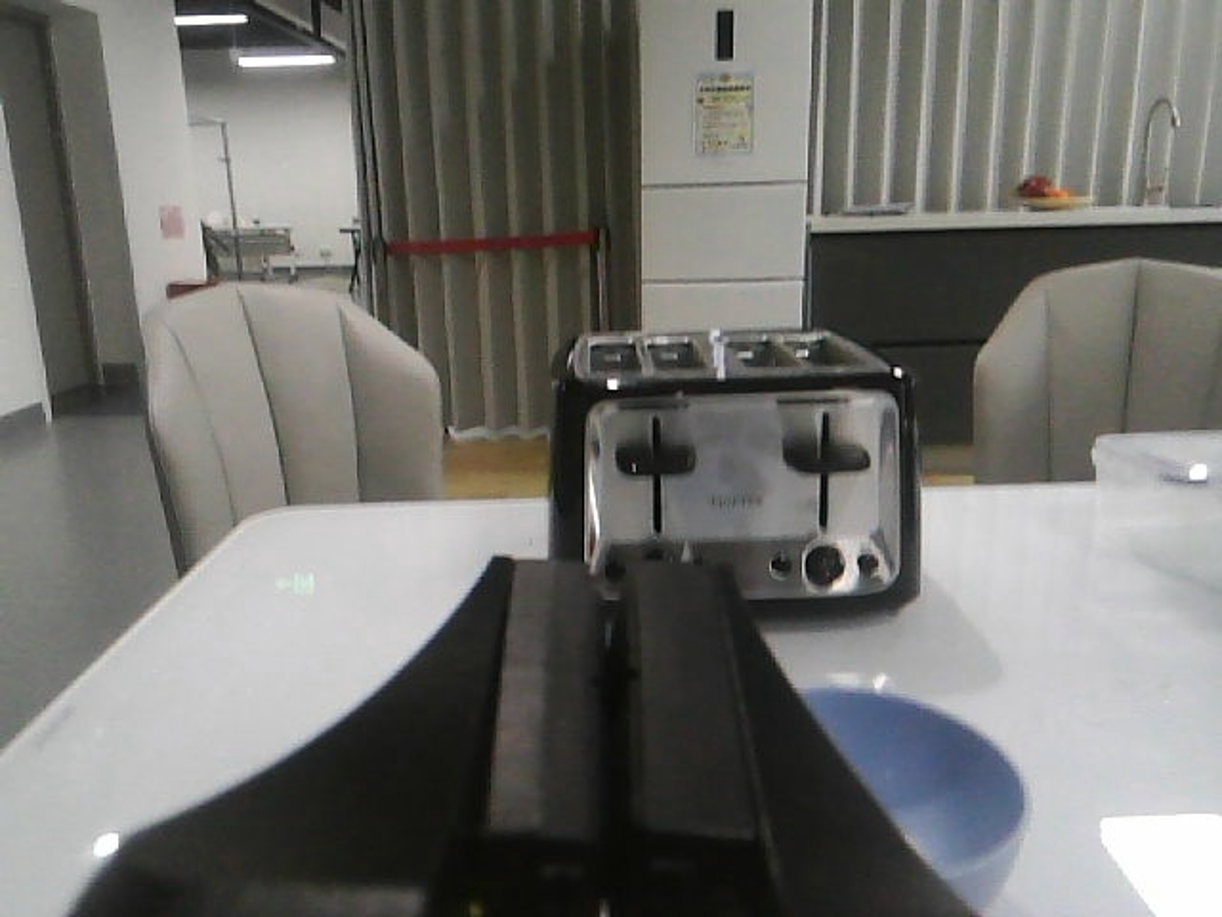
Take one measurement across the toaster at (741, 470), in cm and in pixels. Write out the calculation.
Actual size: about 25.1 cm
Opposite edges: (552, 470), (917, 470)
Size in pixels = 917 - 552 = 365 px
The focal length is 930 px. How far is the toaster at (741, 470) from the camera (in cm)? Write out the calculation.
Distance from the camera = focal length * actual size / size in pixels = 930 * 25.1 / 365 = 64.0 cm
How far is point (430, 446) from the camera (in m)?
1.71
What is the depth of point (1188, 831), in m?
0.44
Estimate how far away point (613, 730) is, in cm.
8.6
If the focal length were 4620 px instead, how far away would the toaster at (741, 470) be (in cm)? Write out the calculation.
Distance from the camera = focal length * actual size / size in pixels = 4620 * 25.1 / 365 = 317.7 cm
